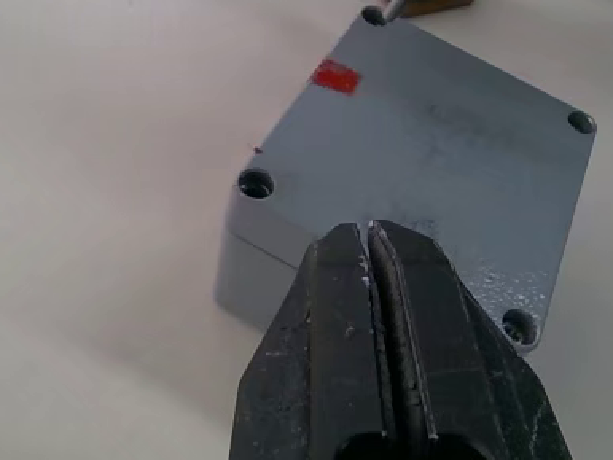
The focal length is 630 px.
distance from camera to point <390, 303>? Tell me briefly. From where the picture was taken, point <390, 303> is about 0.073 m away.
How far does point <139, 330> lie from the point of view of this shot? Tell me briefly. Looking through the camera, point <139, 330> is about 0.159 m away.
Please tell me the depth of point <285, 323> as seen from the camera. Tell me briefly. Point <285, 323> is at a depth of 0.074 m.
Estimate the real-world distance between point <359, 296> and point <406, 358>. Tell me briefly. The distance separating point <359, 296> and point <406, 358> is roughly 0.010 m.
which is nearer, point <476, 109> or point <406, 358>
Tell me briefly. Of point <476, 109> and point <406, 358>, the camera is closer to point <406, 358>.
